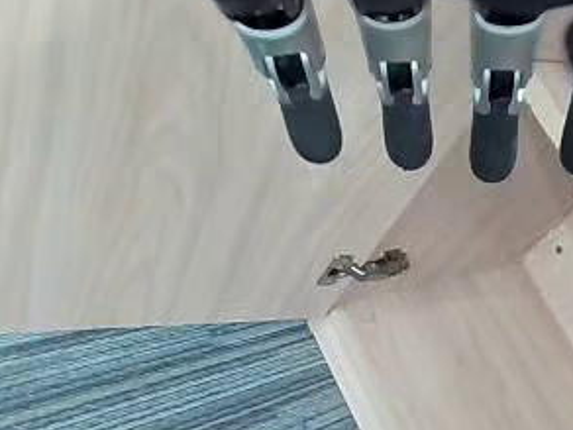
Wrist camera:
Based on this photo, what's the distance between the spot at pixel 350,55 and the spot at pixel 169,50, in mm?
90

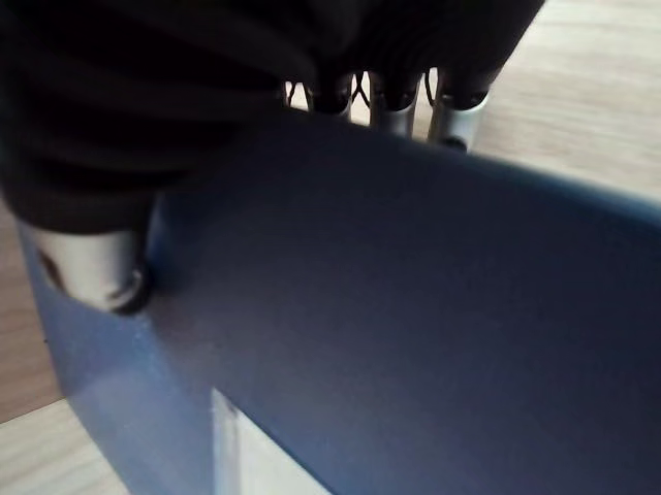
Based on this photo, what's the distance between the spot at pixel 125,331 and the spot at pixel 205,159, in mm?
91

